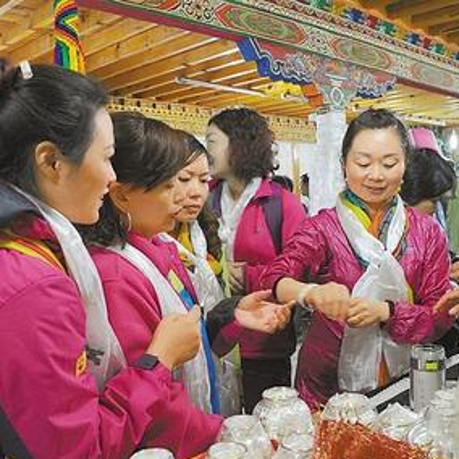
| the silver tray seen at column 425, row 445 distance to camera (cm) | 143 |
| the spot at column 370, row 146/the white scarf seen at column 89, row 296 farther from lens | spot at column 370, row 146 |
